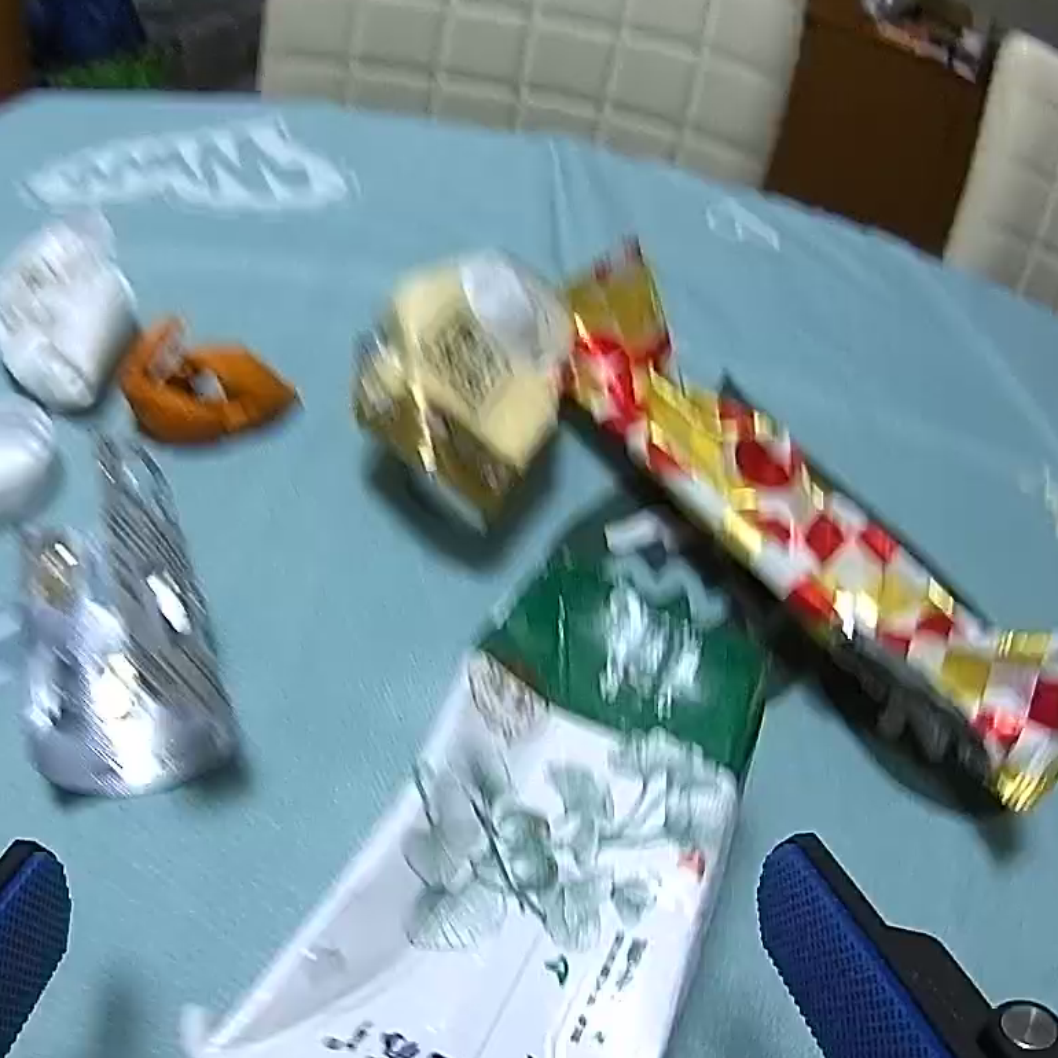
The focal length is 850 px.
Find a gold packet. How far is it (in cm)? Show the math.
Pixel: (462, 390)
Opposite edges: (378, 323), (555, 433)
Size in the image = √((555 − 378)² + (433 − 323)²) = 208 px
Actual size ≈ 5.3 cm
Depth = focal length × actual size / size in the image = 850 × 5.3 / 208 = 21.7 cm
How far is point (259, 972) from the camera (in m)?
0.13
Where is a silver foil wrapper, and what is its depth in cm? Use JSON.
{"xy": [127, 631], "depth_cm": 16.1}
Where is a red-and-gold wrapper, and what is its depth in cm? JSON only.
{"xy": [814, 548], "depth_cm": 20.6}
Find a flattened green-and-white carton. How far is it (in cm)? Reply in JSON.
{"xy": [525, 919], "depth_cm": 11.0}
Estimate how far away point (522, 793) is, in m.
0.12
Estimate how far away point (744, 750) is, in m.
0.13
